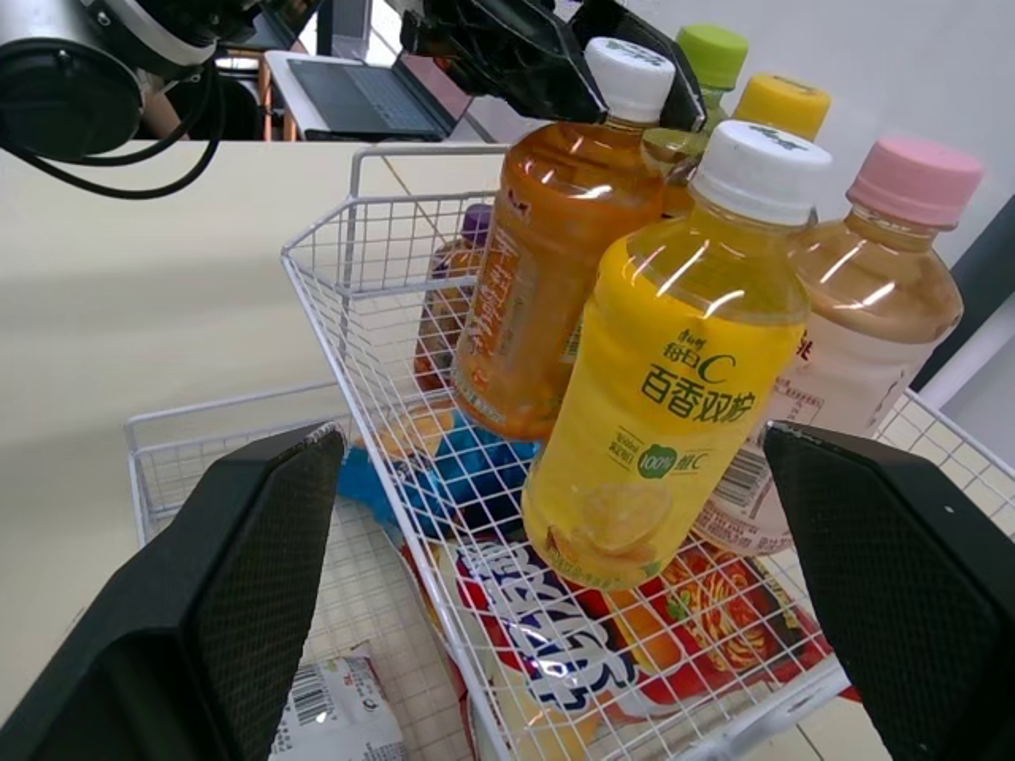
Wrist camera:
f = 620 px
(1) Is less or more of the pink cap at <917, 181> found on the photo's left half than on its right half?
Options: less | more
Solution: less
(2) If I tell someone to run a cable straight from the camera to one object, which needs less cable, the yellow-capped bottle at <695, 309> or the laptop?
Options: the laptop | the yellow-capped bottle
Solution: the yellow-capped bottle
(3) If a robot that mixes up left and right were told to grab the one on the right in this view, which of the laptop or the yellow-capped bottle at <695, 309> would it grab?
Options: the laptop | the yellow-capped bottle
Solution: the laptop
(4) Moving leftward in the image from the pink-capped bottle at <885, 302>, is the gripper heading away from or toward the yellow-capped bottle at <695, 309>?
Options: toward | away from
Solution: toward
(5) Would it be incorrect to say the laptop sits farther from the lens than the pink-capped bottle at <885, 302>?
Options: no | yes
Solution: no
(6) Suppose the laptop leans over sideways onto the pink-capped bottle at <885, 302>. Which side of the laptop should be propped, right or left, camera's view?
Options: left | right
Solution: right
